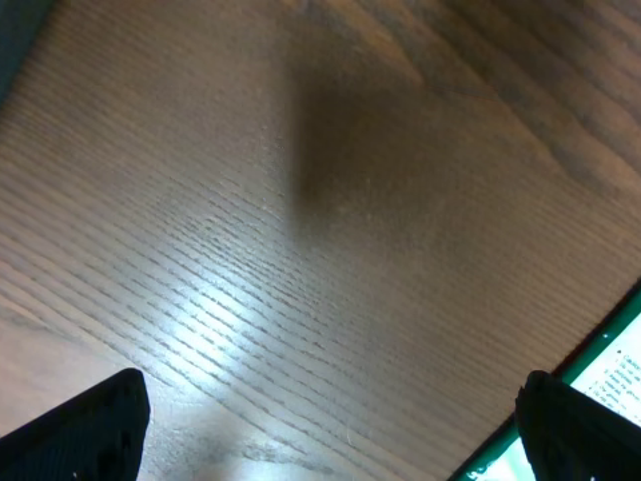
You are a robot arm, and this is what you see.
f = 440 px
nearer the camera? the point at (168, 239) or the point at (120, 445)
point at (120, 445)

How far off is the point at (48, 374) from whoever took this picture? Use cm.
20.6

So how far away from us is the point at (589, 330) in this picture? Use cm.
20.0

